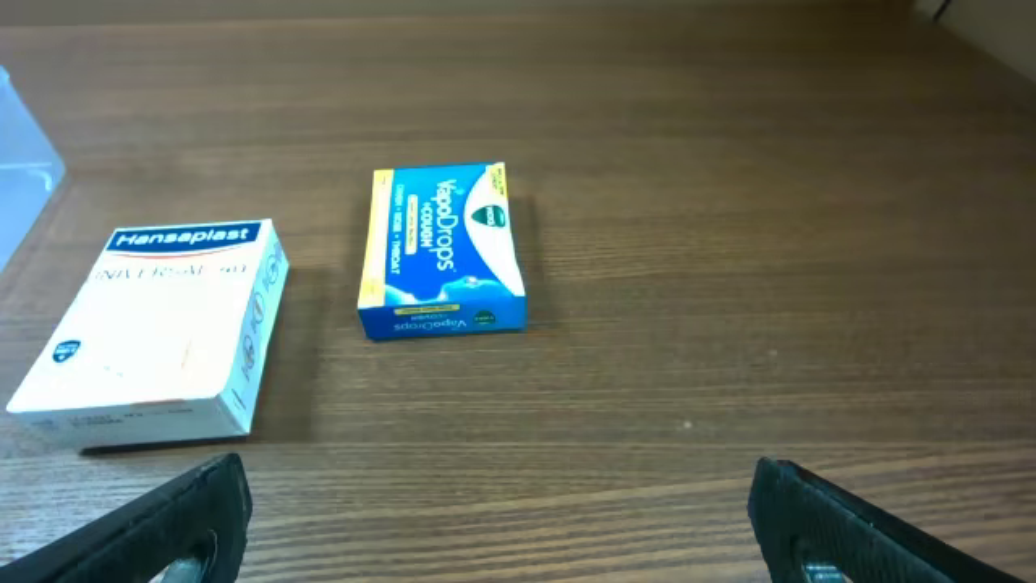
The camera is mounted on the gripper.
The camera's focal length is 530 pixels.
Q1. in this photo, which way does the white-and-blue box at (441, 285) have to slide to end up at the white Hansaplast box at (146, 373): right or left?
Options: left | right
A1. left

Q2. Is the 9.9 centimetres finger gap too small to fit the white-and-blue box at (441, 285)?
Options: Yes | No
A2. No

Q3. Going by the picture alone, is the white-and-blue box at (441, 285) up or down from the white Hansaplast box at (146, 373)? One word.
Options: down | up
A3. up

